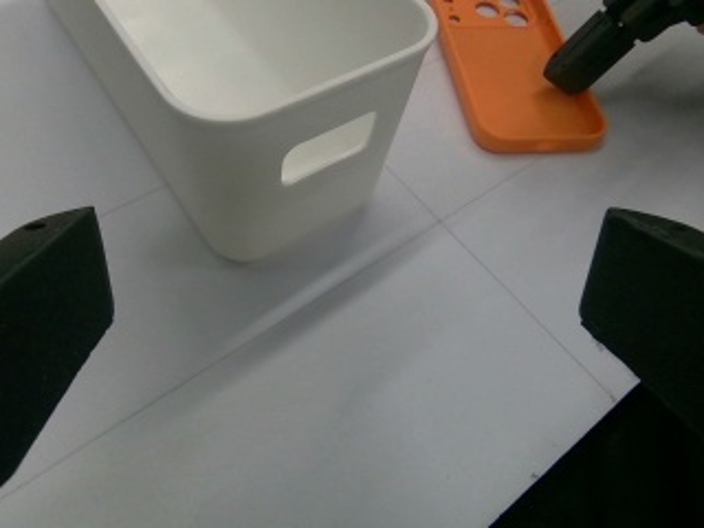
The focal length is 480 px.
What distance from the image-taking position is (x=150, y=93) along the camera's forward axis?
0.475ft

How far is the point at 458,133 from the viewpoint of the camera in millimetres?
272

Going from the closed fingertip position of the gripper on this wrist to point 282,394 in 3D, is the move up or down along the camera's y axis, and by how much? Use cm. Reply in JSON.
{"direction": "down", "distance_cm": 5.6}

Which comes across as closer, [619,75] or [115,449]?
[115,449]

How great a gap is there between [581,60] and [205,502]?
0.953ft

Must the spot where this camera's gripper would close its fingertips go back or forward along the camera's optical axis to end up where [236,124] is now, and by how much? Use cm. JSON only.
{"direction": "forward", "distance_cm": 2.2}

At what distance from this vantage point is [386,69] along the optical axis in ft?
0.495

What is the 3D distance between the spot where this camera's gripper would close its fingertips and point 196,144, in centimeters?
6.2

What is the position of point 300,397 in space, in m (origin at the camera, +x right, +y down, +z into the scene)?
(-0.021, 0.052, 0.187)

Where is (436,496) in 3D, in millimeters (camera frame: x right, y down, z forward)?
(30, 84, 176)

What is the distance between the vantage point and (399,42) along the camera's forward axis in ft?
0.595

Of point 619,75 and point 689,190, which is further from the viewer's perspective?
point 619,75

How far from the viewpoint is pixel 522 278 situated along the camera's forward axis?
9.01 inches

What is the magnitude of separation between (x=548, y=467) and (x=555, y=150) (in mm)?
169

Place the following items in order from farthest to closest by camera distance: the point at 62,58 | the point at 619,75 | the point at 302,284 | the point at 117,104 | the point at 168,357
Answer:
the point at 619,75 > the point at 62,58 > the point at 117,104 > the point at 302,284 > the point at 168,357

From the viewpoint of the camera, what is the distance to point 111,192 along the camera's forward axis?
0.223 m

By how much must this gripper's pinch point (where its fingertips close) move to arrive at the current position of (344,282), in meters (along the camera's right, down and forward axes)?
(0.000, 0.013, 0.108)

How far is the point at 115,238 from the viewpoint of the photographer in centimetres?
21.0

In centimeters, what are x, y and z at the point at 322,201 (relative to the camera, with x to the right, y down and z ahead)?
(-1.3, -2.6, 20.1)

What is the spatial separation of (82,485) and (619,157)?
0.304m

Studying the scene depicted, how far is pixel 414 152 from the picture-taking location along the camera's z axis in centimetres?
26.0

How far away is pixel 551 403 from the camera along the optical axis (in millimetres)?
200

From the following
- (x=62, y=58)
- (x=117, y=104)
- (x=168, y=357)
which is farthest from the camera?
(x=62, y=58)

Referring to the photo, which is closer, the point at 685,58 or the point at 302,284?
the point at 302,284

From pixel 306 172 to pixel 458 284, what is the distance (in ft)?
0.301

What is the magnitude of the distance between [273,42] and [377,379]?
19.2 centimetres
